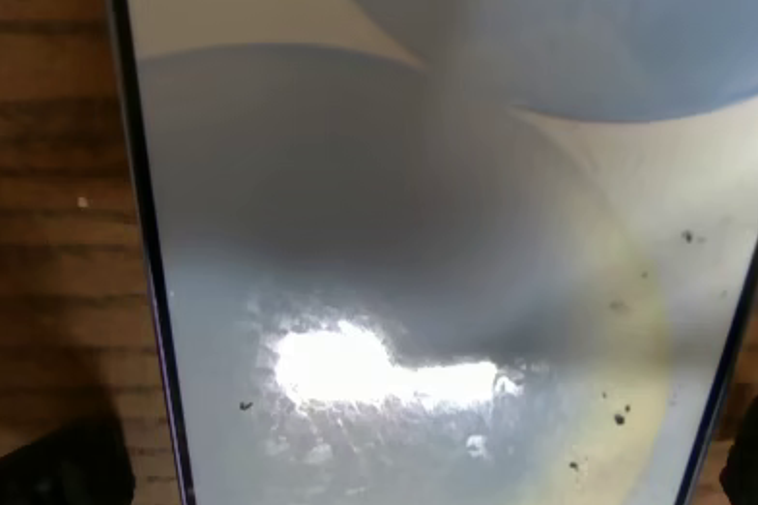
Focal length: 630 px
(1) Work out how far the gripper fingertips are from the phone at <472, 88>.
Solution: about 0.057 m
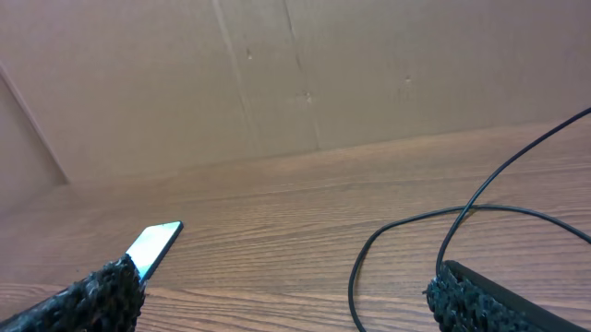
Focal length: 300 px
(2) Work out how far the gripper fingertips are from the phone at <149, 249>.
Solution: about 0.447 m
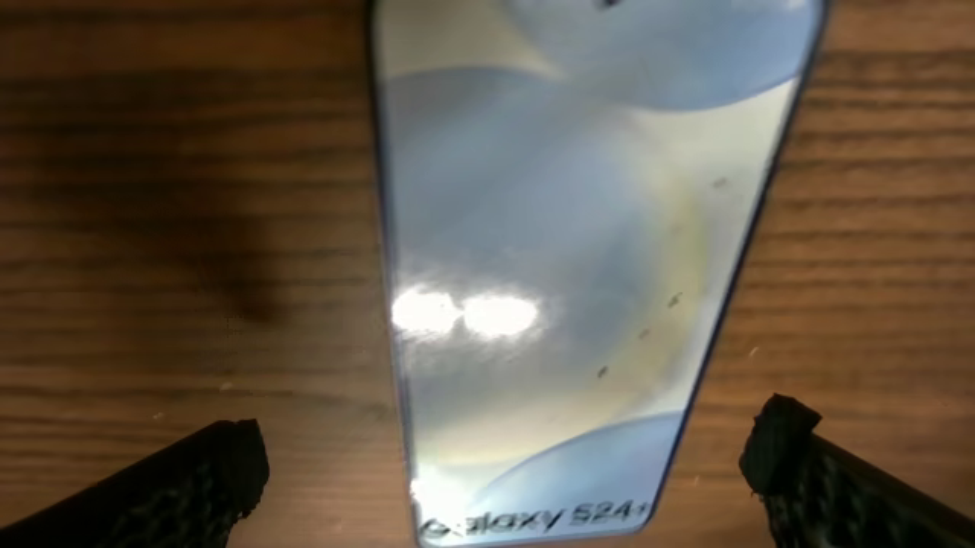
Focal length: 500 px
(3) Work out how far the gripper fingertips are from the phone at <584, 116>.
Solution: about 0.065 m
